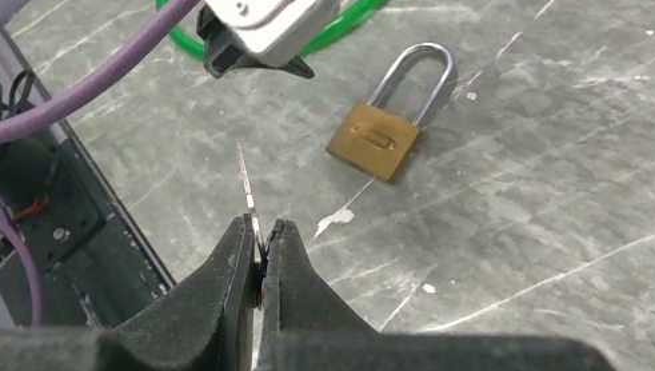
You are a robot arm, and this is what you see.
What distance is point <526, 122> from the camera at?
Answer:
The camera is separated from point <526, 122> by 40.3 centimeters.
Point <538, 143> is how far from the camera?
Answer:
Seen from the camera, point <538, 143> lies at a depth of 39.5 centimeters.
Point <638, 146> or point <14, 180>, farther from camera?
Answer:
Between point <638, 146> and point <14, 180>, the object deeper in the scene is point <14, 180>.
What is the depth value of point <328, 76>?
Answer:
Point <328, 76> is at a depth of 47.4 centimeters.
